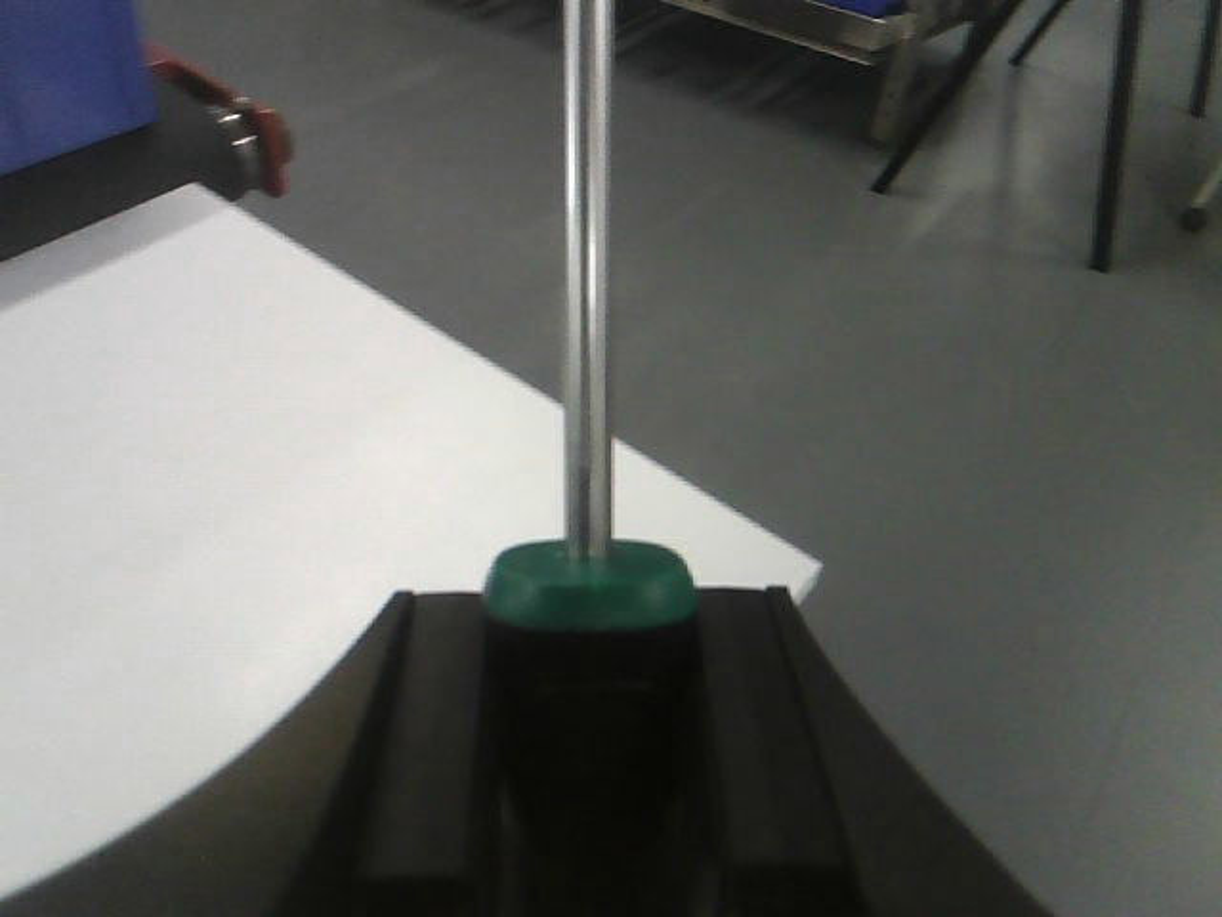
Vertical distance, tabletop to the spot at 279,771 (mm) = 399
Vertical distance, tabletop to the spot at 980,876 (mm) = 405
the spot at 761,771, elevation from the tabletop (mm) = 399
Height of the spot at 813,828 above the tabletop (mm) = 402
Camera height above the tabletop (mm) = 473
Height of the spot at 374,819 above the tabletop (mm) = 399
